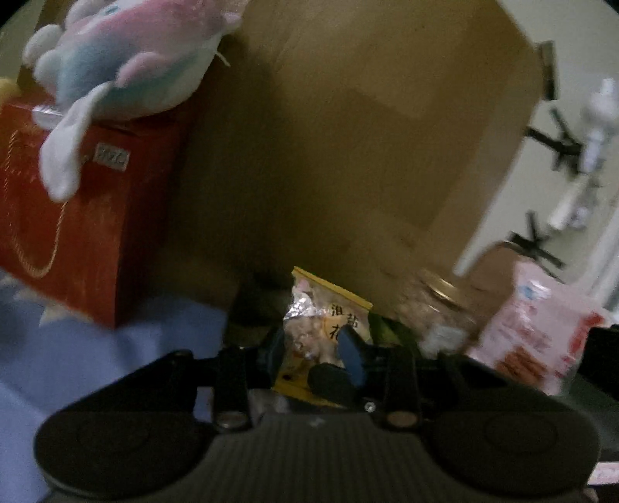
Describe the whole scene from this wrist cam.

A black gripper is at the bottom of the frame, with a small clear and yellow snack packet at its fingers. A pastel plush toy sits on a red box at the left, with blue cloth below it, and a big brown panel stands behind. On the right are a jar, a pink bag and some black hooks or brackets on a pale wall.

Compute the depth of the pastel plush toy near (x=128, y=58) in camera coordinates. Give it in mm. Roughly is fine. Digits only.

124

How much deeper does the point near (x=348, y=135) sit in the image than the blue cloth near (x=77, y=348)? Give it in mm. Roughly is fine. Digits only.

100

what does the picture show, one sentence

A dim, tilted view of a black gripper at a small snack packet, with a plush toy on a red box to the left and a jar and pink bag to the right.

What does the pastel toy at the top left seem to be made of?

Soft, fuzzy plush fabric.

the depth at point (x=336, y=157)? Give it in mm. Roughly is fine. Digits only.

305

